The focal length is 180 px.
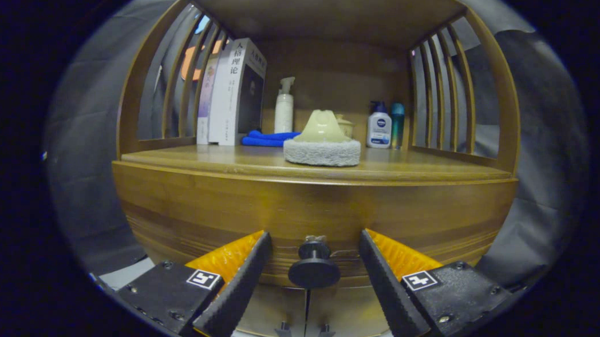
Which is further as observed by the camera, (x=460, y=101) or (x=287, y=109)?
(x=287, y=109)

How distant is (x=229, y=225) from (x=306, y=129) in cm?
12.3

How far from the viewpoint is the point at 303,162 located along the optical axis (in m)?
0.16

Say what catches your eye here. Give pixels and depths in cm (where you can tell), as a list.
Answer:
- cabinet [147,222]
- blue cloth [268,138]: 34.2 cm
- spray bottle [284,107]: 41.1 cm
- drawer [314,210]: 14.1 cm
- lotion bottle [378,125]: 41.7 cm
- pale handle [322,129]: 15.8 cm

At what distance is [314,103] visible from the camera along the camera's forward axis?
0.45 metres

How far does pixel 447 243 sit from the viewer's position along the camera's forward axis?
141 millimetres

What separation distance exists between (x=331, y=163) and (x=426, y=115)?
0.36 m

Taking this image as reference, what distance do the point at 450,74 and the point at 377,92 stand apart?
226mm

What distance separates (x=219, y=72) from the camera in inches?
12.00

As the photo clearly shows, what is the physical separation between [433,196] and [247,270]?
0.16 meters

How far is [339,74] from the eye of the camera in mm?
427

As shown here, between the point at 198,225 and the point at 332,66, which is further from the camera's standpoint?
the point at 332,66

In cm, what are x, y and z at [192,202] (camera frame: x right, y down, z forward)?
(-10.3, 3.8, 14.9)

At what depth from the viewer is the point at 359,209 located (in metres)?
0.14

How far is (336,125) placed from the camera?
0.16 meters

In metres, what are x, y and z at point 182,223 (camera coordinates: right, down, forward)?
(-0.125, 0.067, 0.156)

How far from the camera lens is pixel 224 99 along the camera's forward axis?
0.32 meters

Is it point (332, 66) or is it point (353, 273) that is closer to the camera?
point (353, 273)
